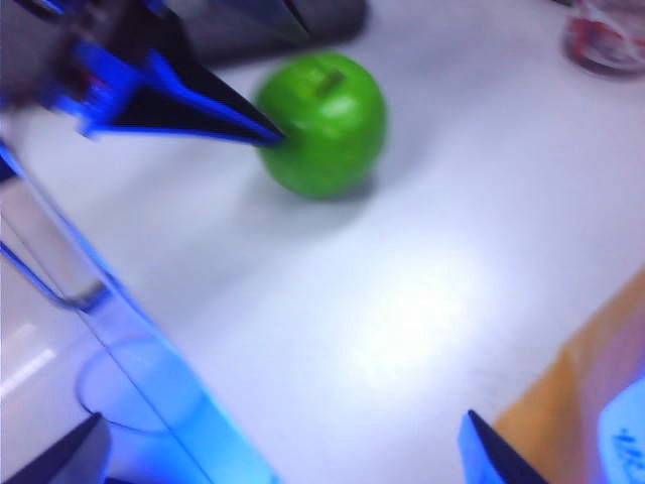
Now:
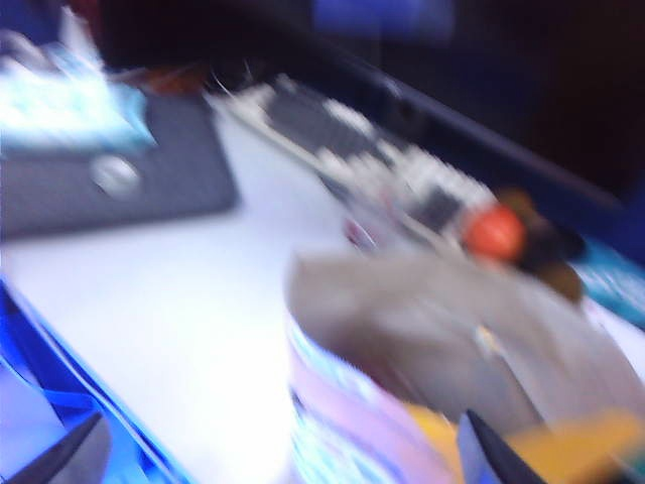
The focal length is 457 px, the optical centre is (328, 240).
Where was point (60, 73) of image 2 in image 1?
out of view
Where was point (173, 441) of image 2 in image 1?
[266, 423]
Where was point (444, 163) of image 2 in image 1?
out of view
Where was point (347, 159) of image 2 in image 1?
out of view
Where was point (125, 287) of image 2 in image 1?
[183, 156]
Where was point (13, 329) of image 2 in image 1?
hidden
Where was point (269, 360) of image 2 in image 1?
[434, 273]
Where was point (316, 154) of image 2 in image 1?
out of view
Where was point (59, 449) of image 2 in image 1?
on the gripper
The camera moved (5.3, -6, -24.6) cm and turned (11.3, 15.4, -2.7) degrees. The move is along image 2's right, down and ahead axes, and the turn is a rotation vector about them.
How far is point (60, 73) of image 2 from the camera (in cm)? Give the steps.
Match in image 1: out of view, so can't triangulate
Estimated depth ≈ 71.5 cm
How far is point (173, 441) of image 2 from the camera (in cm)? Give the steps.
Match in image 1: (266, 423)
Lens distortion: small
Without the rotation = (266, 423) rotated by (-11.3, -15.4, 2.7) degrees = (104, 554)
Disparity in y = 554 - 441 = 113 px
Pixels from centre = 554 - 240 = 314 px
Depth = (focal length * move down - pixels from centre * move ahead) / disparity = (457 * (-6) - 314 * (-24.6)) / 113 = (-2742 - (-7724.4)) / 113 = 4982.4 / 113 = 44.1 cm
